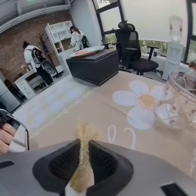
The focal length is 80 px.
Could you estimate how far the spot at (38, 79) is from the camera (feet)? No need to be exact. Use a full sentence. Looking through the camera, the spot at (38, 79) is about 7 feet away.
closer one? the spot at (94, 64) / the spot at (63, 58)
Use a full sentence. The spot at (94, 64) and the spot at (63, 58) differ in depth, and the closer of them is the spot at (94, 64).
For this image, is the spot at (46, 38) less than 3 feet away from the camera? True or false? false
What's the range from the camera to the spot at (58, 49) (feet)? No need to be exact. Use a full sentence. From the viewpoint of this photo, the spot at (58, 49) is 8 feet away.
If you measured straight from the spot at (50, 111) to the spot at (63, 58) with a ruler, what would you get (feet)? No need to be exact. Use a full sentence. From the spot at (50, 111) to the spot at (63, 58) it is 9 feet.
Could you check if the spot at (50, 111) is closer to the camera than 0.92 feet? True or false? true
